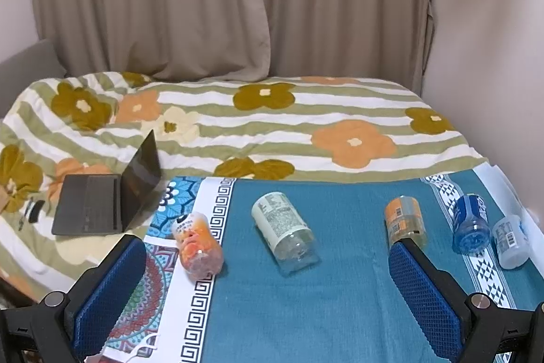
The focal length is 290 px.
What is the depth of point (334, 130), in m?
1.026
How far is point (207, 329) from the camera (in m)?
0.313
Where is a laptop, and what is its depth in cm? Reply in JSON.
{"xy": [95, 203], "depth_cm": 74.0}
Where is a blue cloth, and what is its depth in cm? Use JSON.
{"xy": [324, 339], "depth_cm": 29.9}
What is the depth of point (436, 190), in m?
0.506
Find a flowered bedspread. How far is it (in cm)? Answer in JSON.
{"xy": [324, 129], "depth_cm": 102.8}
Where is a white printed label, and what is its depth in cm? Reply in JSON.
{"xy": [277, 218], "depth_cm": 39.1}
